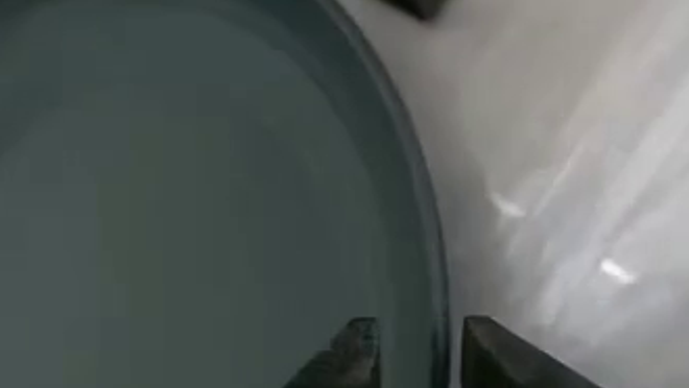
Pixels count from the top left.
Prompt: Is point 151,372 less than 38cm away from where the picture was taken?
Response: Yes

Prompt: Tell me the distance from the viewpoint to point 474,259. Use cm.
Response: About 15.7cm

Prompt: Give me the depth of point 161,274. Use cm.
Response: About 18.7cm

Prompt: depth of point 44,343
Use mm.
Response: About 198mm

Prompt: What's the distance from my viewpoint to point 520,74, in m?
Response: About 0.161m

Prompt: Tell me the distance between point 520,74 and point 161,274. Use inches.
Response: About 4.3in

